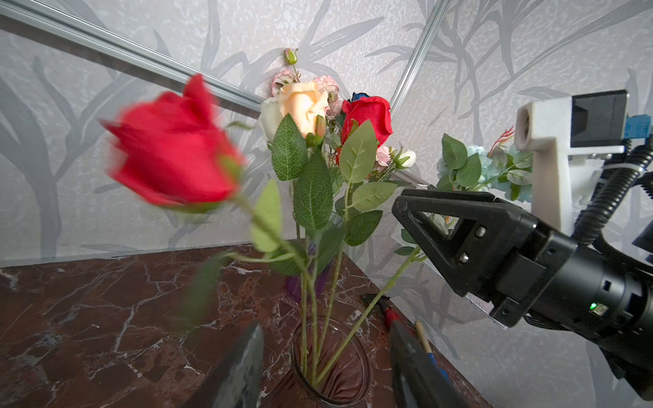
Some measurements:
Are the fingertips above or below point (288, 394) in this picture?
above
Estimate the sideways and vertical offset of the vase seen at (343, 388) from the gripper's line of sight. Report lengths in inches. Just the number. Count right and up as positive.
(0.9, -8.3)
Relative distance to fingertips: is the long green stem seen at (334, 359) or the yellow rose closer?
yellow rose
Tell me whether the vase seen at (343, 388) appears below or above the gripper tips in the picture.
below
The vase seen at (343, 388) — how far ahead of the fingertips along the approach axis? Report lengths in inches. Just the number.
3.4
